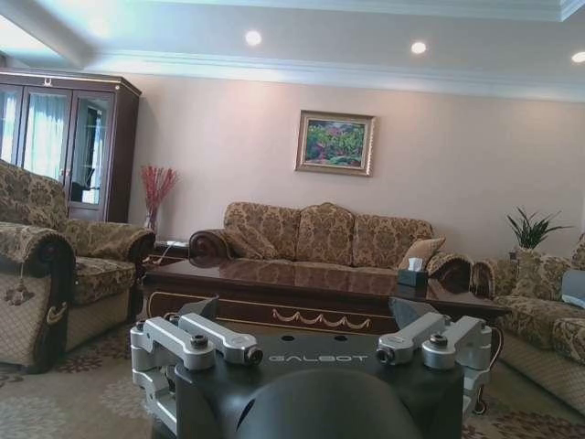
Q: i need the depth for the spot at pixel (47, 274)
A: 159 cm
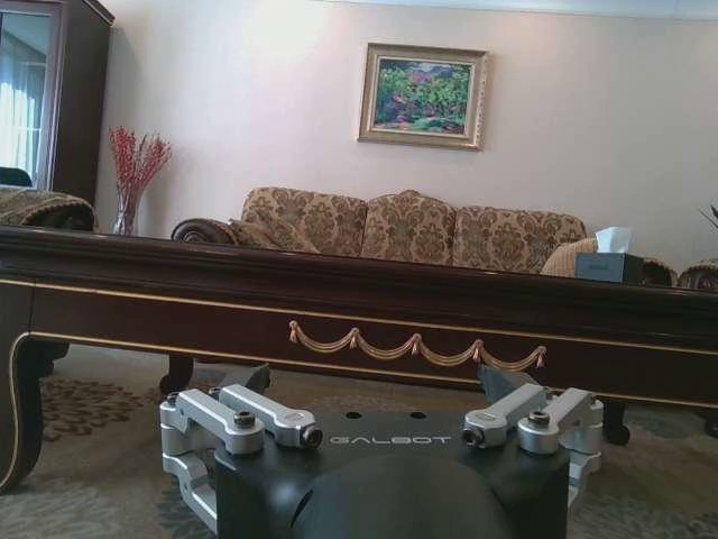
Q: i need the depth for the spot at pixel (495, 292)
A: 74 cm
